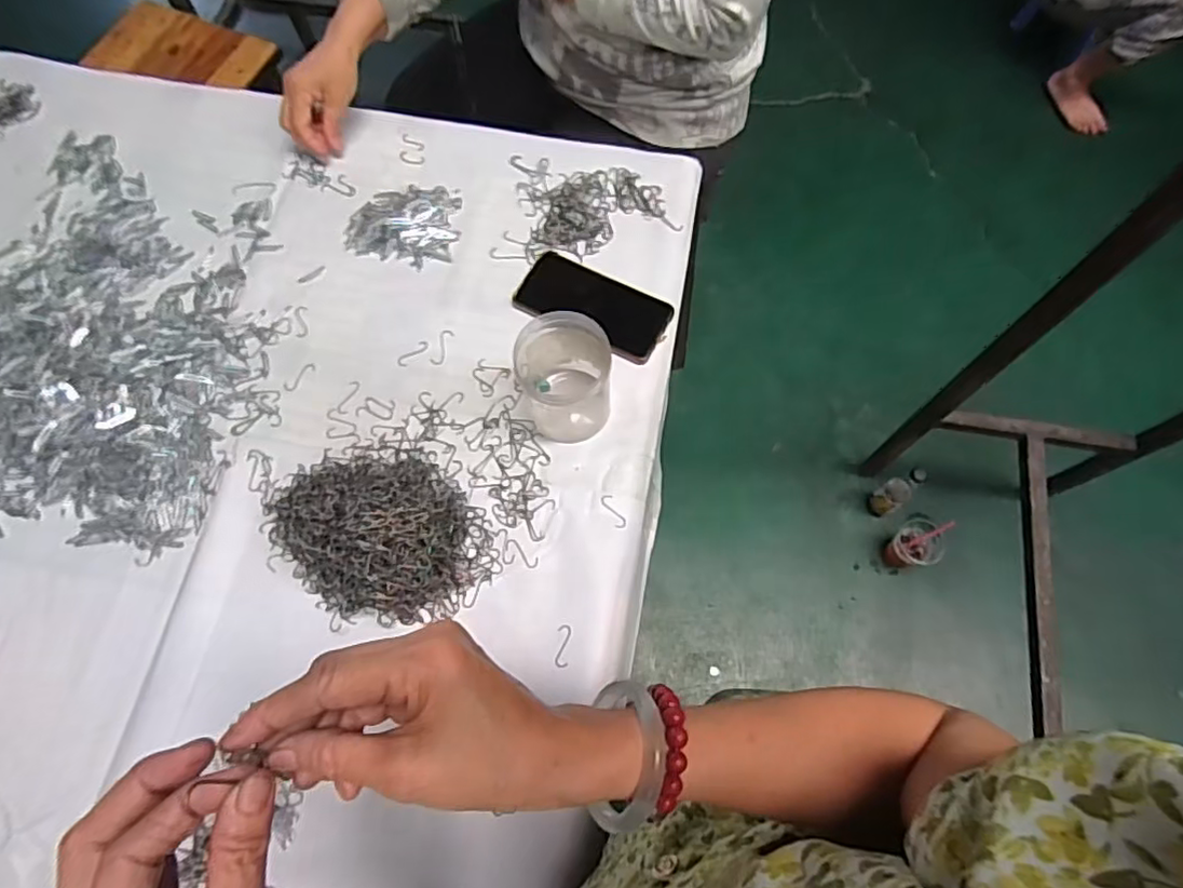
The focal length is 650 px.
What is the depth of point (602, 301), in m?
0.705
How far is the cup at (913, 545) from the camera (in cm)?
135.4
